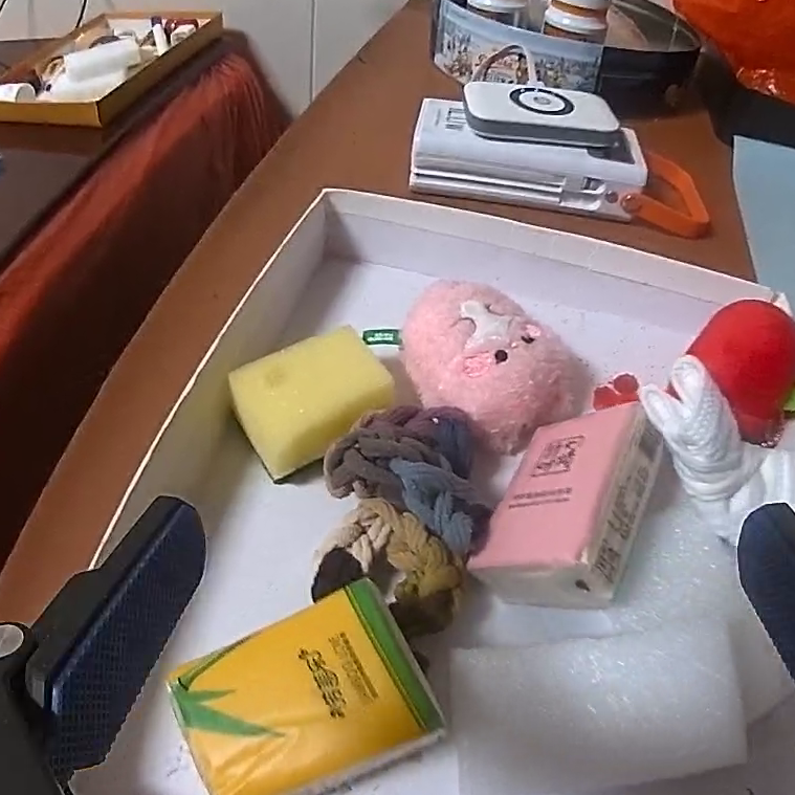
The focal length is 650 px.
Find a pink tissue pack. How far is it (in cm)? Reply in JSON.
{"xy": [562, 526], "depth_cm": 19.9}
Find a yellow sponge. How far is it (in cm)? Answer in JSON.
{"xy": [307, 393], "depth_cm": 24.1}
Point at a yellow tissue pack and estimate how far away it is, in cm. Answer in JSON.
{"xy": [307, 705], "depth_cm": 15.4}
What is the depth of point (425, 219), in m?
0.328
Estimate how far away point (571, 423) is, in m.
0.243
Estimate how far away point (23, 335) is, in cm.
41.2
